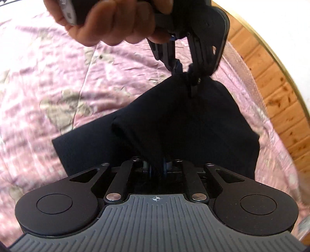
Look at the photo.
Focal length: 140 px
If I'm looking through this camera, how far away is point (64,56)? approx. 18 centimetres
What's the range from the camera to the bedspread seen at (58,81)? approx. 16 centimetres
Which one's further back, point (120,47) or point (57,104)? point (120,47)
